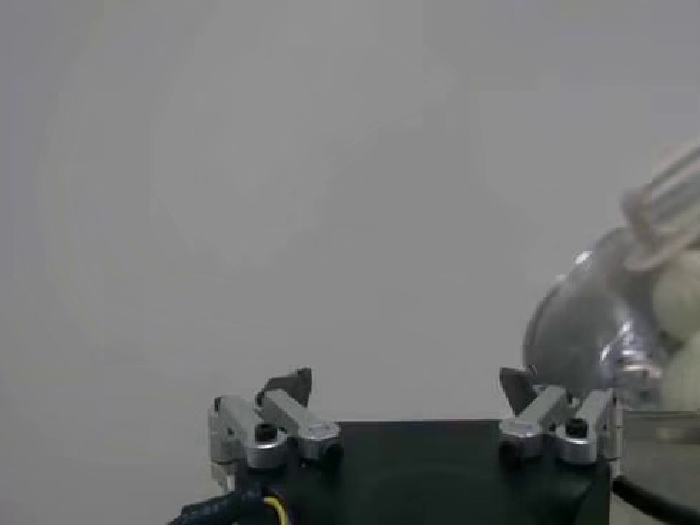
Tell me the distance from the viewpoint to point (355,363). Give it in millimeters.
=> It's 592 millimeters away.
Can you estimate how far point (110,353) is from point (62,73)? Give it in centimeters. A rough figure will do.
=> Looks like 34 centimeters.
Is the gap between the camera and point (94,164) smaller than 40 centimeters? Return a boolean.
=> False
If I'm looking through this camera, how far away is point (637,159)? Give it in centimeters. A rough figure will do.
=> Close to 54 centimeters.
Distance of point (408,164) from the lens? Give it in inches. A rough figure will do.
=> 22 inches, roughly.
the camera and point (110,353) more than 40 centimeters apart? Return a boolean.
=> True
